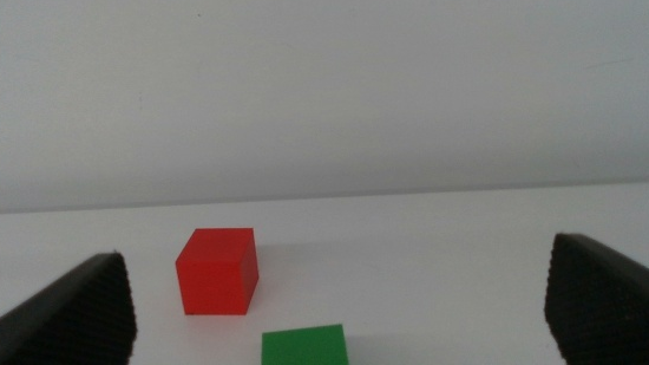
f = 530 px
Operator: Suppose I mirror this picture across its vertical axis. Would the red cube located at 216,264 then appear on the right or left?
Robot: Right
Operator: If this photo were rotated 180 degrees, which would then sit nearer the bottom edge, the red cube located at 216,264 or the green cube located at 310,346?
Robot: The red cube
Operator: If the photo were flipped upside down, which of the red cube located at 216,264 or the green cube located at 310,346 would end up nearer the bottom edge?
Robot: The red cube
